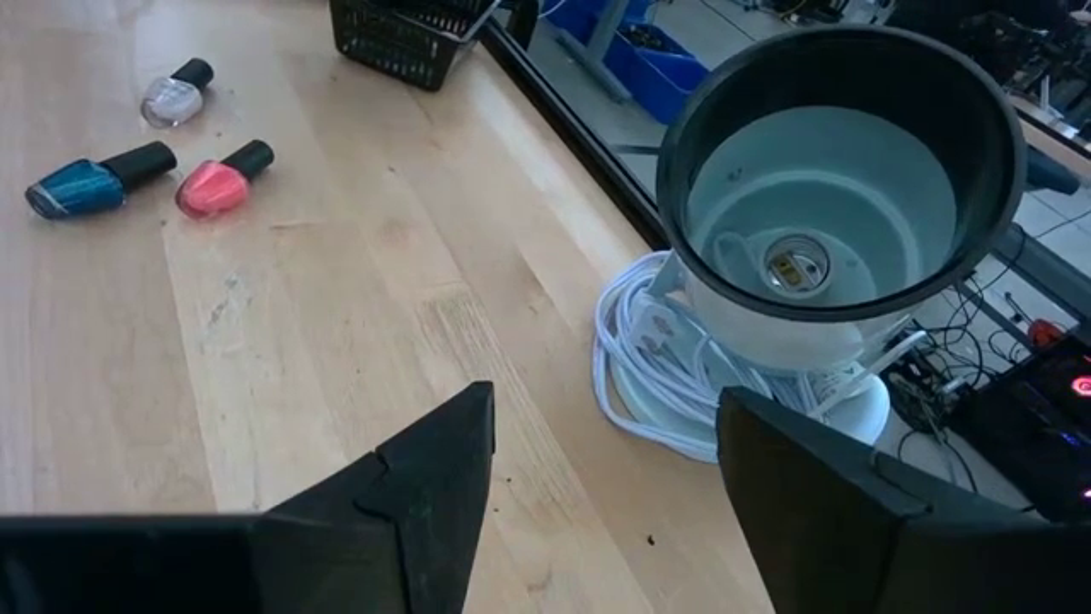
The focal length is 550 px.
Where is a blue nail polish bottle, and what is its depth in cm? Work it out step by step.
Position in the image: (86, 188)
Opposite edges: (97, 162), (108, 210)
Apparent span = sqrt((108 - 97)^2 + (210 - 162)^2) = 49 px
Real span: about 2.2 cm
Distance = focal length * real span / apparent span = 550 * 2.2 / 49 = 24.7 cm
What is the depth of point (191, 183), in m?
0.272
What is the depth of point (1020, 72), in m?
2.051
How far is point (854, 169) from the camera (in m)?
0.247
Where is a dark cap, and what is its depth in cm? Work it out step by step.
Position in the image: (138, 164)
Opposite edges: (118, 175), (169, 149)
Apparent span = sqrt((169 - 118)^2 + (175 - 149)^2) = 57 px
Real span: about 2.7 cm
Distance = focal length * real span / apparent span = 550 * 2.7 / 57 = 26.1 cm
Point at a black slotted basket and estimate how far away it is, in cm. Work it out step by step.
Position in the image: (406, 36)
Opposite edges: (336, 45), (471, 45)
Apparent span = 471 - 336 = 135 px
Real span: about 11.0 cm
Distance = focal length * real span / apparent span = 550 * 11.0 / 135 = 44.8 cm
